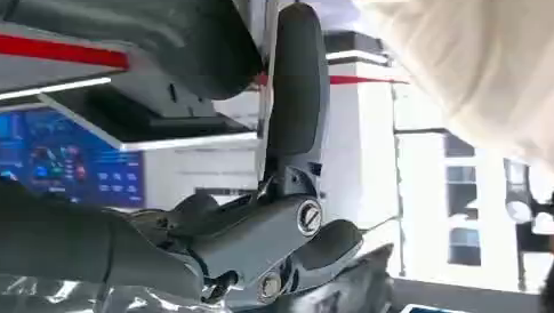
Q1. If I'm looking through this camera, how far away is the surface at 497,137 in cm?
A1. approximately 69.0 cm

Q2. If I'm looking through this camera, how far away is the surface at 340,46 in cm?
A2. approximately 518.4 cm

Q3. If I'm looking through this camera, how far away is the surface at 499,33 in cm?
A3. approximately 65.1 cm

Q4. If I'm looking through this camera, how far away is the surface at 53,94 in cm?
A4. approximately 111.1 cm

